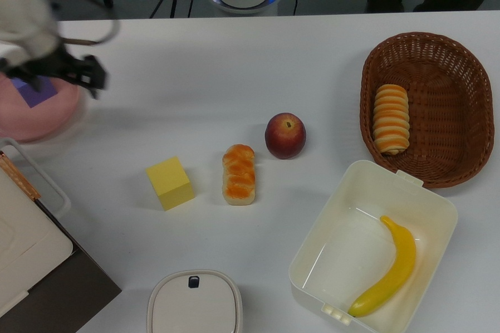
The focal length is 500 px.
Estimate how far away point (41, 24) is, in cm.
61.1
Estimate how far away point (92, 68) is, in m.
0.733
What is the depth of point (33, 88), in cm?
80.3
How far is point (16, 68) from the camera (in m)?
0.767
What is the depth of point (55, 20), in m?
0.645
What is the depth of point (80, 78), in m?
0.763
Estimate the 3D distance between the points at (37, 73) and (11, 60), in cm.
5.8
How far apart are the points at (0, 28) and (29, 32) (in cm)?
3.1
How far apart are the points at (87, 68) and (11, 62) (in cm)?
11.0
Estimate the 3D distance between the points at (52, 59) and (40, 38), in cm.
5.8
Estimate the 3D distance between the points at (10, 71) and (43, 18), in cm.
18.3
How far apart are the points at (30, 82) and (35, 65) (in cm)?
12.8
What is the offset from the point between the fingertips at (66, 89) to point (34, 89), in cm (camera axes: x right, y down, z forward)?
-4.6, 0.3, -1.5
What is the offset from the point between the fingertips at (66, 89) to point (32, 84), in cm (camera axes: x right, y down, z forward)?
-4.1, -0.2, -3.0
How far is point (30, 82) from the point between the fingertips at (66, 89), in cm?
5.5
